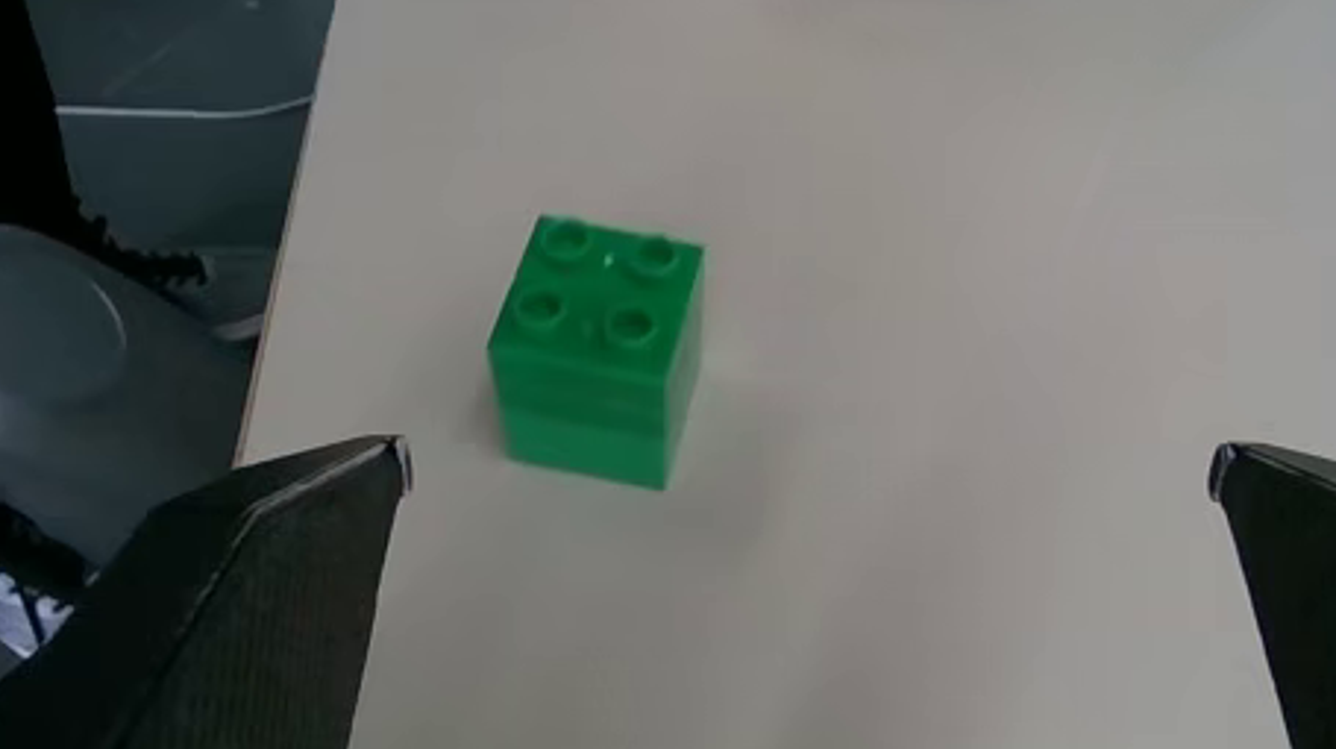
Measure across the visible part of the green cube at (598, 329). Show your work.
Physical size ≈ 4.4 cm
Edges: (570, 467), (619, 232)
Size in the image = sqrt((619 - 570)^2 + (467 - 232)^2) = 240 px
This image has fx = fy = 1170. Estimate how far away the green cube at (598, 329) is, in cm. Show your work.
Depth = focal length * physical size / size in the image = 1170 * 4.4 / 240 = 21.4 cm
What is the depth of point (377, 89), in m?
0.28
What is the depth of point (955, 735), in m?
0.19
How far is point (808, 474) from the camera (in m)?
0.22
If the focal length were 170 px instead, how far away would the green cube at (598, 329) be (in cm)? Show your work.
Depth = focal length * physical size / size in the image = 170 * 4.4 / 240 = 3.1 cm
